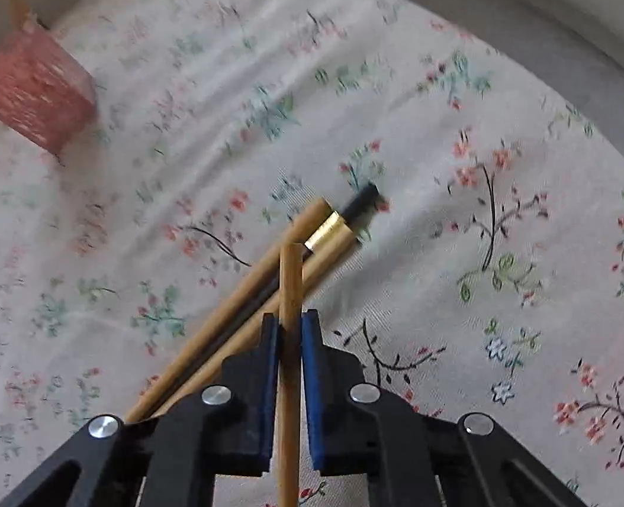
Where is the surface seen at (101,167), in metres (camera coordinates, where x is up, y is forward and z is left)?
(0.064, 0.235, 0.157)

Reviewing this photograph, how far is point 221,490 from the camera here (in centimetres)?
14.1

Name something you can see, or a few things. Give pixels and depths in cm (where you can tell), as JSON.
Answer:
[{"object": "gold band", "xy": [324, 231]}, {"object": "pink holder", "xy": [34, 96], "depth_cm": 21.5}]

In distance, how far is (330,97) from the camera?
189 millimetres

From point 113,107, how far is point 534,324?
0.324 m

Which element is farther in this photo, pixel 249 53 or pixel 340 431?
pixel 249 53

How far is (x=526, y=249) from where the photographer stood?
0.135m

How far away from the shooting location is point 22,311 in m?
0.220

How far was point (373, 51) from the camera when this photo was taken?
189mm

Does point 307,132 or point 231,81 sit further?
point 231,81

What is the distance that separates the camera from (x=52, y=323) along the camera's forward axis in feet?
0.671

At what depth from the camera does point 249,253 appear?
175 millimetres

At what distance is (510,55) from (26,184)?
2.402 ft

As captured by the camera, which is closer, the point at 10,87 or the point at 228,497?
the point at 228,497

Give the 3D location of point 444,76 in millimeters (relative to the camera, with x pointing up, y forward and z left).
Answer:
(93, 170, -72)

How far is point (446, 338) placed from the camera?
0.449 ft

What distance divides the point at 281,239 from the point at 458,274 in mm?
80

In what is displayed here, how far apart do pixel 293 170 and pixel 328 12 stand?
0.129m
